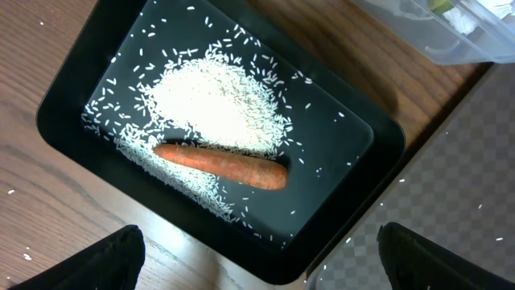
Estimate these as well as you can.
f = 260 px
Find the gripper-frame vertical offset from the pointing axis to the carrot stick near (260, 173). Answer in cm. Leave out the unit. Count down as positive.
5.7
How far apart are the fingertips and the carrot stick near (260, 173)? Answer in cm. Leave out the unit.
14.6
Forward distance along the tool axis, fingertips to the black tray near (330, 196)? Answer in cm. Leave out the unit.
14.7
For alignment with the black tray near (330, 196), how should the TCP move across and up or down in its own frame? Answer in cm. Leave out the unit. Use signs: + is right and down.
(7.3, 9.3)
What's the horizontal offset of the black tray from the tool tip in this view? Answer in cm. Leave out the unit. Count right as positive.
7.3
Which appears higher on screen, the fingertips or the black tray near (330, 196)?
the black tray near (330, 196)
